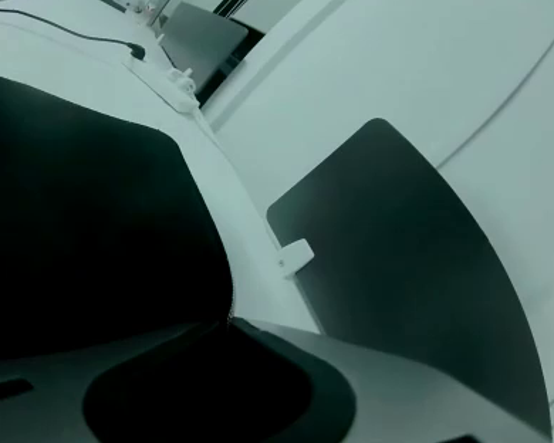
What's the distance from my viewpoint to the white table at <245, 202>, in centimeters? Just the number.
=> 38.9
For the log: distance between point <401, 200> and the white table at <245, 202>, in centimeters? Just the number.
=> 25.1
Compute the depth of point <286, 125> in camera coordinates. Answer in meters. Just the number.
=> 0.567
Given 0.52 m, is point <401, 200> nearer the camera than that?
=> Yes
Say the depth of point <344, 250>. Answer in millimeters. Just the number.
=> 315
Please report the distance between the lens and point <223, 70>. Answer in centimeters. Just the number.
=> 61.0
